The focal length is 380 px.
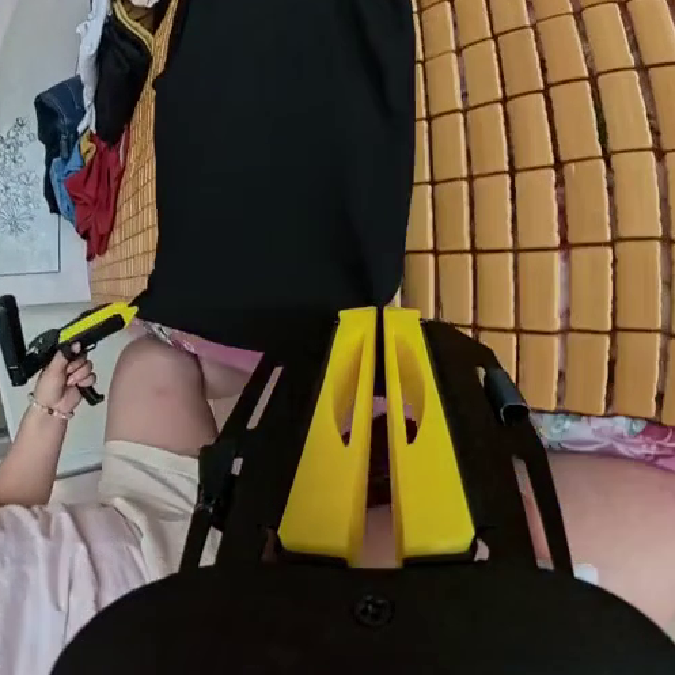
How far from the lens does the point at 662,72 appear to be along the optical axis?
0.098m

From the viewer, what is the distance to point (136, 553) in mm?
339

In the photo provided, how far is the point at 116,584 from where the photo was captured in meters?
0.303

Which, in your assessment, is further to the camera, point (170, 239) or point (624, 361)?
point (170, 239)

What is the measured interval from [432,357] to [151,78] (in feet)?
2.544

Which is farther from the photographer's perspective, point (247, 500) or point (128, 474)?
point (128, 474)

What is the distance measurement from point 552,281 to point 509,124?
0.269 ft

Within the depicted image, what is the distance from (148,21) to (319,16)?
0.605m

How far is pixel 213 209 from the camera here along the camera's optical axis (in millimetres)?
356

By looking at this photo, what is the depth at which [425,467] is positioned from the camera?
0.070 metres

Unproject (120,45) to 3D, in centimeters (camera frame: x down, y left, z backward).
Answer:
(-54.9, 44.1, -53.9)

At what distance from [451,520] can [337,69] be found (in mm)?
273

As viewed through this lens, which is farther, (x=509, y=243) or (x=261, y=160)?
(x=261, y=160)

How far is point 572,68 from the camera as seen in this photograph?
0.127 metres

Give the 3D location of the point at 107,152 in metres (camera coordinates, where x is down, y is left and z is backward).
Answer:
(-0.433, 0.572, -0.773)

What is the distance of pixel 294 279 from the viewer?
11.15 inches

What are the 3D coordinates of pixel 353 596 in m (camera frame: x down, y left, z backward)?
(0.037, -0.002, -0.048)

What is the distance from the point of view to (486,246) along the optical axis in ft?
0.585

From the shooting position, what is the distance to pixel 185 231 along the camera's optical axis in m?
0.411

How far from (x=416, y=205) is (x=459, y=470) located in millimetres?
171

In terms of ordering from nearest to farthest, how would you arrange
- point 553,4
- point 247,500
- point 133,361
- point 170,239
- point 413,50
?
1. point 247,500
2. point 553,4
3. point 413,50
4. point 170,239
5. point 133,361

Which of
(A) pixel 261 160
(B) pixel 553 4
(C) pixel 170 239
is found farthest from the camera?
(C) pixel 170 239

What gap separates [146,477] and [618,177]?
56.3 centimetres
